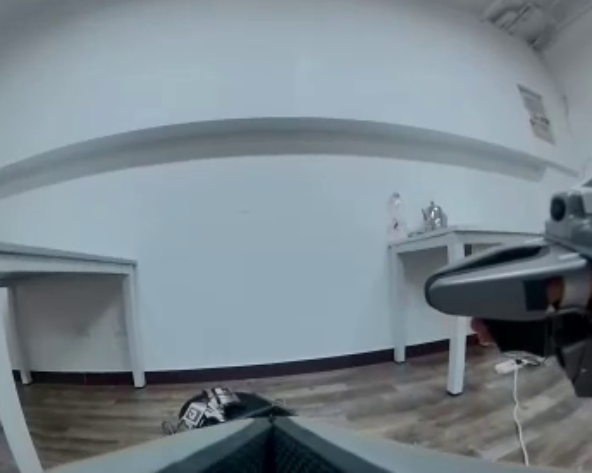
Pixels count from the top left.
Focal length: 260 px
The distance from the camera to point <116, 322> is 1.3 m.
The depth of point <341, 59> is 1.6 m.
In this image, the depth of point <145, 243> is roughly 1.4 m.
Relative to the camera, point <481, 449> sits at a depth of 0.6 m.
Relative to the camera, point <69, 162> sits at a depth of 1.4 m.
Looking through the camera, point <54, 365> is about 1.2 m away.
